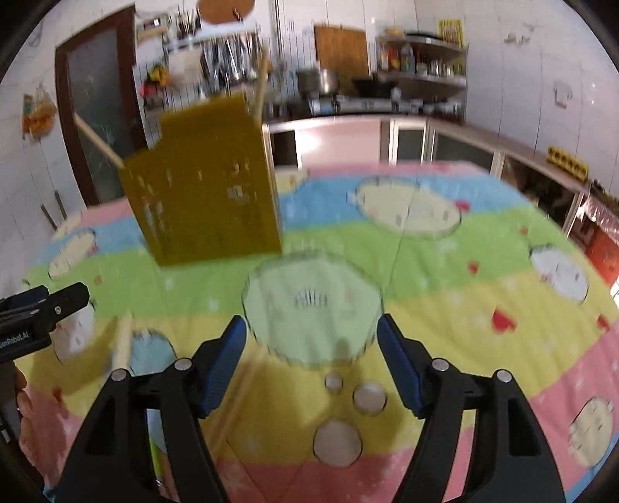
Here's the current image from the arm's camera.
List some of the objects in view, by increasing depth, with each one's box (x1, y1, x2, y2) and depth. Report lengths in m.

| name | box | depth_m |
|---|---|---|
| wooden chopstick | [205, 346, 268, 461] | 0.123 |
| yellow box | [119, 96, 282, 266] | 0.194 |
| metal kitchen utensil | [200, 41, 219, 94] | 0.959 |
| metal pot | [296, 68, 339, 97] | 1.042 |
| gas stove | [308, 96, 421, 116] | 1.047 |

